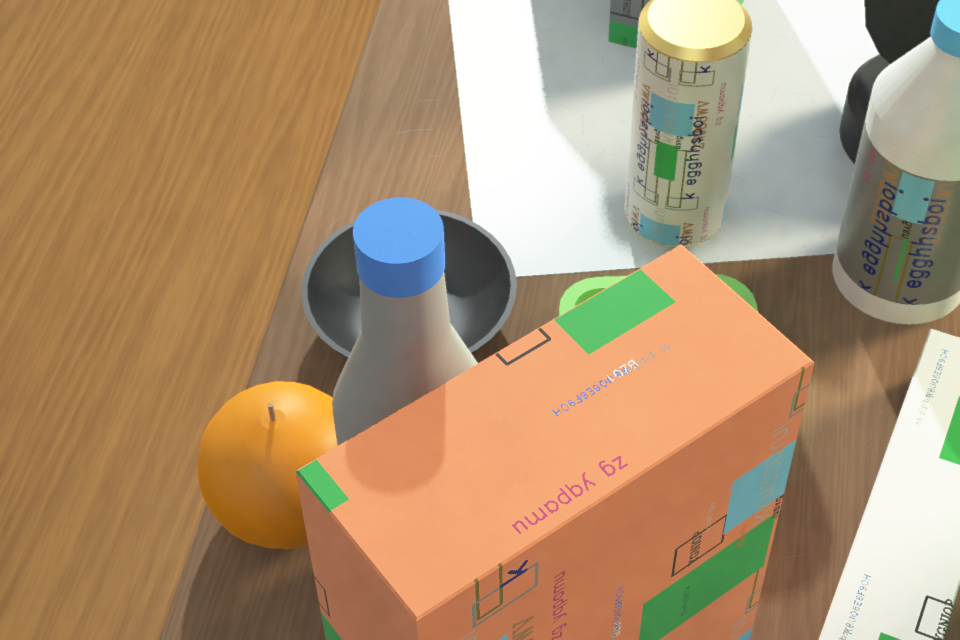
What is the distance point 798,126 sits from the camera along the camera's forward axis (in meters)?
0.89

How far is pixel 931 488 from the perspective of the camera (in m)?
0.69

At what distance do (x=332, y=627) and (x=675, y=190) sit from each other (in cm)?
32.4

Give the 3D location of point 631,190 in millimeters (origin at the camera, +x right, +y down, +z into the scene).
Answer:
(78, -67, 818)

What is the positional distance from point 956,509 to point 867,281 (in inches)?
5.73

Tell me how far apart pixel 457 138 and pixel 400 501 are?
424mm

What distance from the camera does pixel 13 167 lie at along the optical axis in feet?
6.64

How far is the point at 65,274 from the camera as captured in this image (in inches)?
75.00

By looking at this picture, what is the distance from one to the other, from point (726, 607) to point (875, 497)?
0.10 m

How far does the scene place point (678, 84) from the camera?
0.74 m

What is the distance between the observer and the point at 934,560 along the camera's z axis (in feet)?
2.18

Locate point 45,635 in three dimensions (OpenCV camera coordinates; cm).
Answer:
(-43.5, 31.6, 159.3)

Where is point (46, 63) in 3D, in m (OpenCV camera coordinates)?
(-0.586, -0.347, 2.152)

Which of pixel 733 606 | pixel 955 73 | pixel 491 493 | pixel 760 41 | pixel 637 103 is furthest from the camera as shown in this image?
pixel 760 41

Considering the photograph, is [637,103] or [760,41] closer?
[637,103]

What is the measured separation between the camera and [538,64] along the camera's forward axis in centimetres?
92.6

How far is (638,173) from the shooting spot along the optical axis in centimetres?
80.2

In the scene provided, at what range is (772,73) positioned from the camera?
0.92 metres

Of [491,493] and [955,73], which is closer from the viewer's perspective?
[491,493]

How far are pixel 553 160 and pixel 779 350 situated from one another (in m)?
0.36

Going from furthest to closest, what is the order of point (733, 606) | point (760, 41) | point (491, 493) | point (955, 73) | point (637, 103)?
1. point (760, 41)
2. point (637, 103)
3. point (955, 73)
4. point (733, 606)
5. point (491, 493)

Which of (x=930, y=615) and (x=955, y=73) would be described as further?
(x=955, y=73)

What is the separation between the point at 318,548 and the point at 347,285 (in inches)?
11.60
